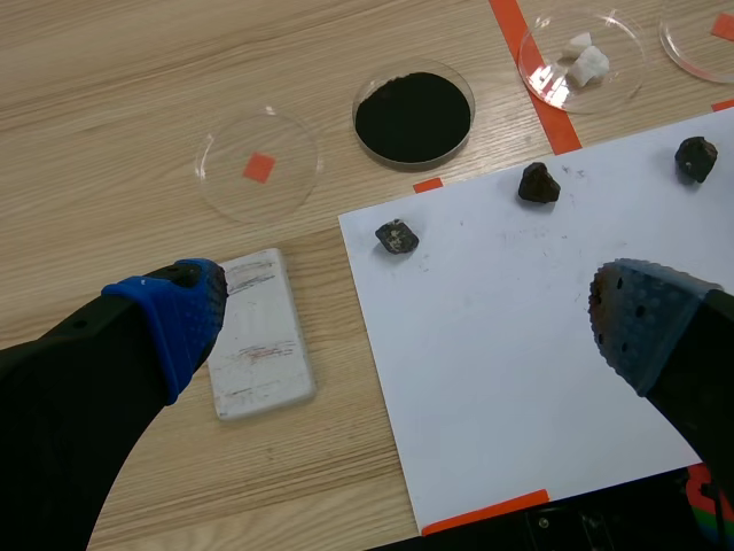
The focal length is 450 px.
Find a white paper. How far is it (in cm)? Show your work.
Pixel: (508, 406)
Endpoints: (546, 205), (618, 482)
Apparent span = √((618 − 546)² + (482 − 205)²) = 286 px
Physical span ≈ 17.6 cm
Distance = focal length × physical span ÷ apparent span = 450 × 17.6 ÷ 286 = 27.7 cm
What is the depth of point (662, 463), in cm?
25.7
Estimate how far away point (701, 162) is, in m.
0.290
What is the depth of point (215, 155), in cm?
34.3
